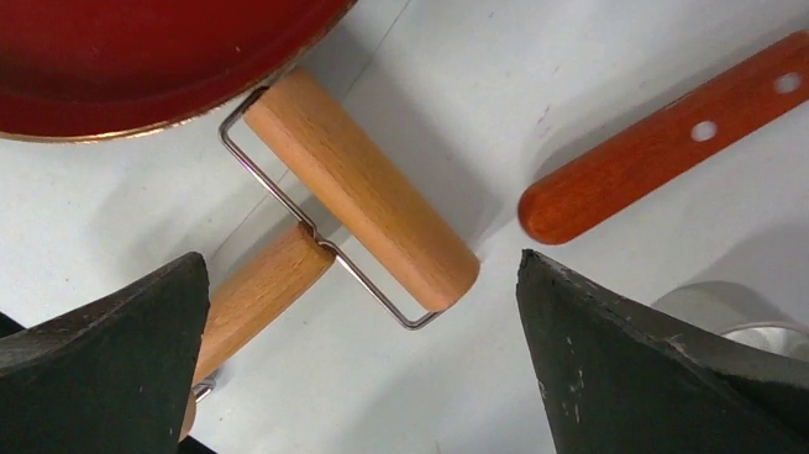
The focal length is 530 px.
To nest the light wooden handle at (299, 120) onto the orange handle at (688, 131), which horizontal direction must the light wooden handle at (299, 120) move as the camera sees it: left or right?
Right.
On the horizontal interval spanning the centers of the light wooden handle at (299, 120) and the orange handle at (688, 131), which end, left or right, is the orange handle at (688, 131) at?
Right.
